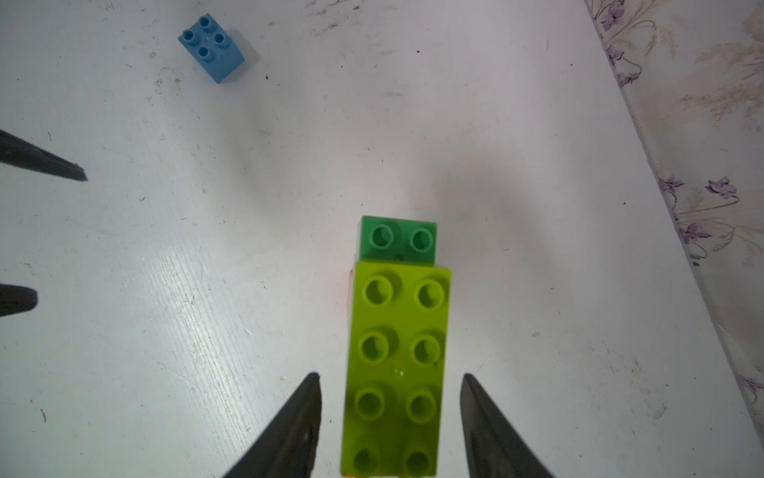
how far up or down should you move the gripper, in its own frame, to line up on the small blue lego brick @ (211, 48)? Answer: up 12 cm
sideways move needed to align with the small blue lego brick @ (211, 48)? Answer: left 14 cm
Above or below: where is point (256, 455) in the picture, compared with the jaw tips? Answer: below
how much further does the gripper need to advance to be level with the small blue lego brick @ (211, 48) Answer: 19 cm
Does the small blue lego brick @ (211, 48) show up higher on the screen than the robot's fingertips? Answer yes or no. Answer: yes
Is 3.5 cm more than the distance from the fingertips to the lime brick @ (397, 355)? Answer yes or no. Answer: yes
